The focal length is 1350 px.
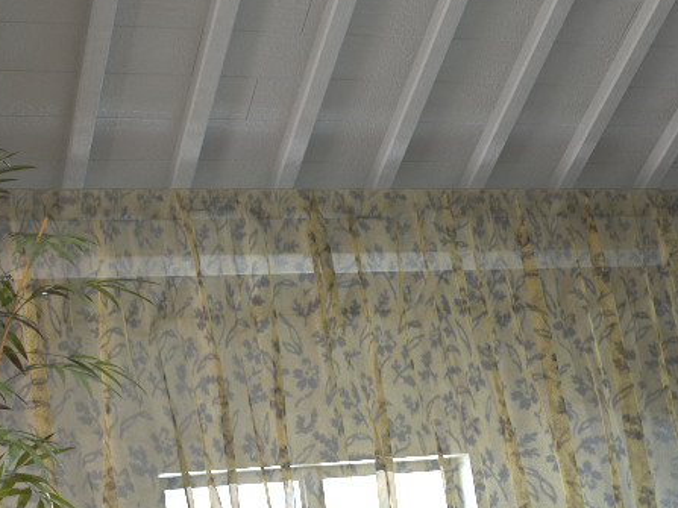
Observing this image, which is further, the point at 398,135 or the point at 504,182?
the point at 504,182

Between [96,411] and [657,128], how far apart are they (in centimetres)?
611

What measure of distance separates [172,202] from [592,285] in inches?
137

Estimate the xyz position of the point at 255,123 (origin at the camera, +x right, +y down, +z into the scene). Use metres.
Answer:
(-0.32, -0.50, 5.20)

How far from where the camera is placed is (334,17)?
4851mm

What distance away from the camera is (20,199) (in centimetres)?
1096

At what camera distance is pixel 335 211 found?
11.0 meters

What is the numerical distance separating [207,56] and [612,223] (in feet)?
21.4

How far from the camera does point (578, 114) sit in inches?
224

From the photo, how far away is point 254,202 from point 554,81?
18.5 feet

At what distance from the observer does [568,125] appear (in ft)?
18.8

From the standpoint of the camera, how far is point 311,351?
35.5 ft

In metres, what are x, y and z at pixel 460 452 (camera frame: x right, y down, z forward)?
(0.92, 1.51, 10.22)

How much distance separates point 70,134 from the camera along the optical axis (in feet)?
16.1

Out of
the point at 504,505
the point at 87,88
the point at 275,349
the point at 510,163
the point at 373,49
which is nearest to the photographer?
the point at 87,88

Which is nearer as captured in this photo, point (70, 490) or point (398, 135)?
point (398, 135)

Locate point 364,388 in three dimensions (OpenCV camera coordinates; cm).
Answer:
(19, 99, 985)

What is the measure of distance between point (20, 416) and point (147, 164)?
240 inches

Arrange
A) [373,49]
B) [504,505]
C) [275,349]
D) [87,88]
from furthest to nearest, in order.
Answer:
1. [275,349]
2. [504,505]
3. [373,49]
4. [87,88]

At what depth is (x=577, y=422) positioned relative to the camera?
10.8 m

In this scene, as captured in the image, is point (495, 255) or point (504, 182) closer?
point (504, 182)

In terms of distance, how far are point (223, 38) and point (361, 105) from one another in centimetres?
73

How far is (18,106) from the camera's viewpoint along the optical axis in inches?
189
